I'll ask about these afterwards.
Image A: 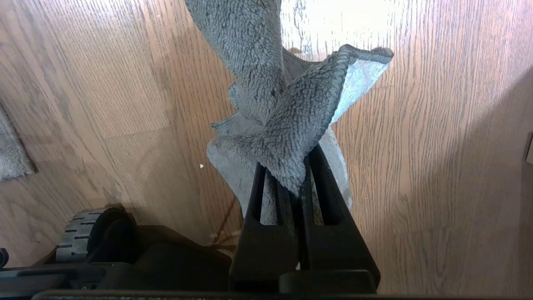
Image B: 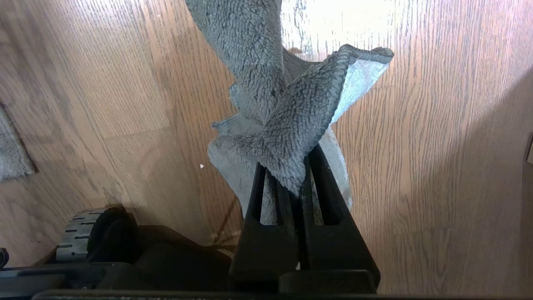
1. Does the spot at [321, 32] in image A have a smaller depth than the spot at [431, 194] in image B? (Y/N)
Y
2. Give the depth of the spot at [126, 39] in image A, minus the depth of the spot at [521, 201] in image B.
-10.1 cm
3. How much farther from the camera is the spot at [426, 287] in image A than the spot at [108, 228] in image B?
13.6 cm
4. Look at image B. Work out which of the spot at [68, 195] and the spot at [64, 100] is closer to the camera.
The spot at [64, 100]
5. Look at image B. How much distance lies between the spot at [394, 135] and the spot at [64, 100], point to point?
~57.0 cm
